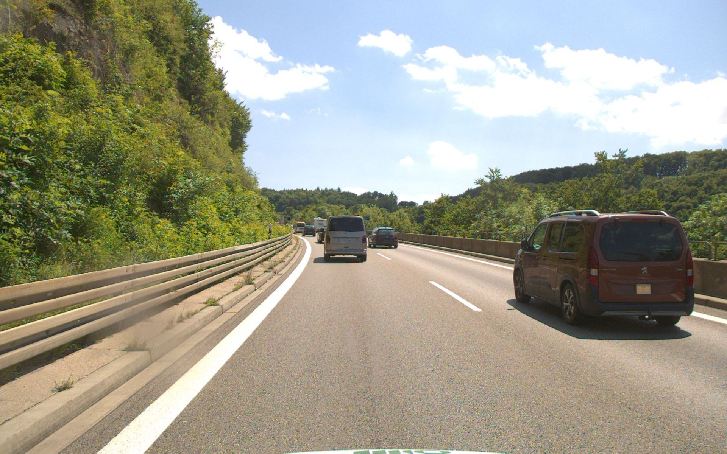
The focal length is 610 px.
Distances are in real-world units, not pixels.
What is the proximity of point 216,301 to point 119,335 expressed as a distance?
3.15m

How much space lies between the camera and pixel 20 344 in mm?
5393

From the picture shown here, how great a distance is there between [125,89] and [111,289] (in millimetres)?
15281

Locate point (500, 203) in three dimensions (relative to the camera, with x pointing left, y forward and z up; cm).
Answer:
(-1302, 6095, 187)

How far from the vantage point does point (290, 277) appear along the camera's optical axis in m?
18.3

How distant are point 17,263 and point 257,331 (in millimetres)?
3480

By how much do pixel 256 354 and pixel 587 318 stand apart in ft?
16.9

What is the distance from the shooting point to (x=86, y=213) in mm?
10600

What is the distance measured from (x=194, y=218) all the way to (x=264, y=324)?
31.8 ft

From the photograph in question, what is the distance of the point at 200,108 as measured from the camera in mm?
51809

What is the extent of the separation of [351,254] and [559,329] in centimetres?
1679

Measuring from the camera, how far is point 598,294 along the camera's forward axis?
8.94m

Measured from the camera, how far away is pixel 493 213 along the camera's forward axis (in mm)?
53936

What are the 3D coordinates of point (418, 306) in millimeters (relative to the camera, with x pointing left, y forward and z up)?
(-952, 11748, -1523)

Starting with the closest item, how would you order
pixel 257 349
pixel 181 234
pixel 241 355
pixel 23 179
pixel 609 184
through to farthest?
pixel 241 355 → pixel 257 349 → pixel 23 179 → pixel 181 234 → pixel 609 184

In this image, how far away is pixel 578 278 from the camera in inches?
386

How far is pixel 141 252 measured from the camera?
11.9 meters

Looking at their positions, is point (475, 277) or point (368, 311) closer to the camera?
point (368, 311)

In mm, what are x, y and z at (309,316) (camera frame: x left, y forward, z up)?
(1010, 10380, -1510)

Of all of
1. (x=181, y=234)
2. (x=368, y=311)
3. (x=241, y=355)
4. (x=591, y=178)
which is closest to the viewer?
(x=241, y=355)

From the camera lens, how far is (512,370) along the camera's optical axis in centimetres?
666

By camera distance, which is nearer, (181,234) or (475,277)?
(181,234)

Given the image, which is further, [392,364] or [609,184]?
[609,184]
